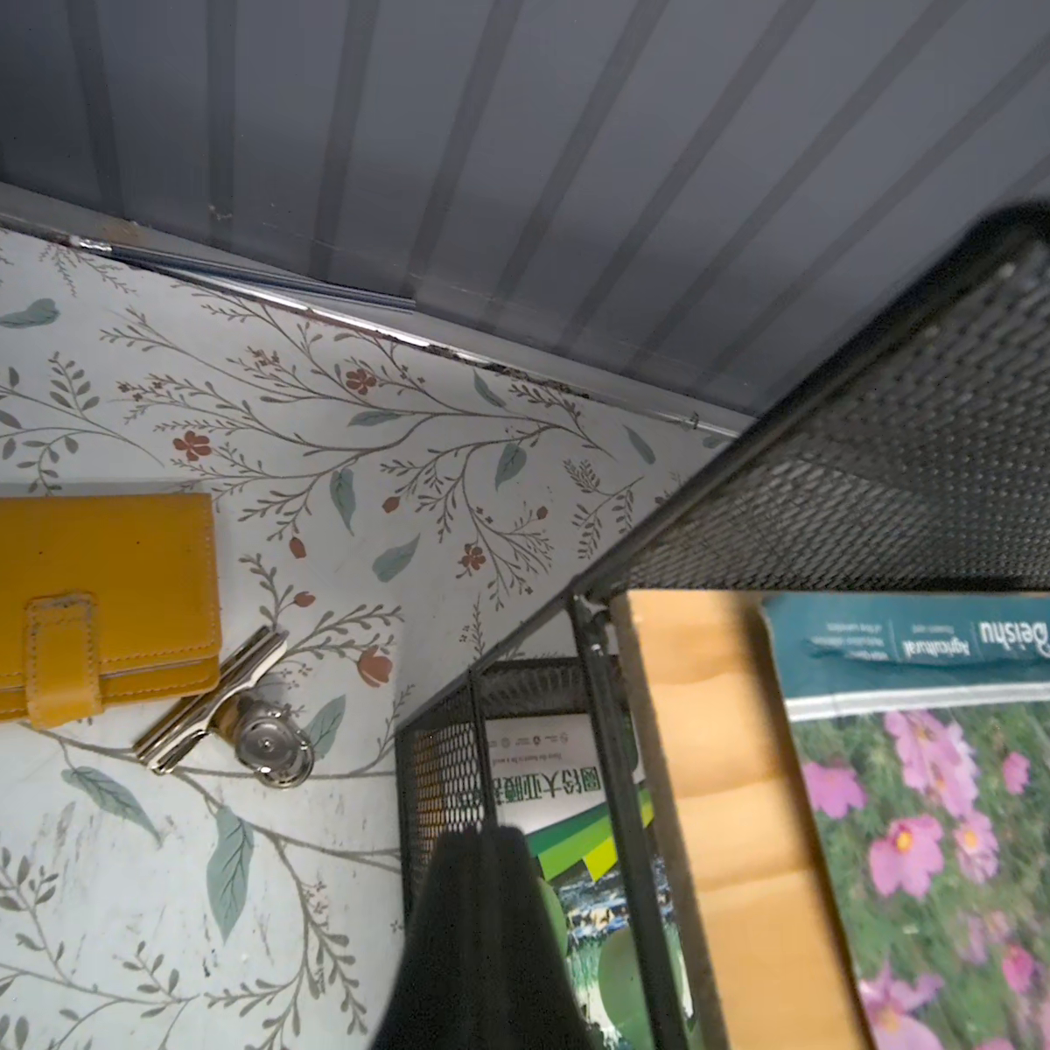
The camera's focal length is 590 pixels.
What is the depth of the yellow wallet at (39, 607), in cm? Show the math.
True size ≈ 8.1 cm
Edges: (33, 498), (47, 727)
Apparent size = sqrt((47 - 33)^2 + (727 - 498)^2) = 229 px
Depth = focal length * true size / apparent size = 590 * 8.1 / 229 = 20.9 cm
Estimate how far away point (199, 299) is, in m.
0.308
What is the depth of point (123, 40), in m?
0.262
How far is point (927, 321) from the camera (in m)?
0.069
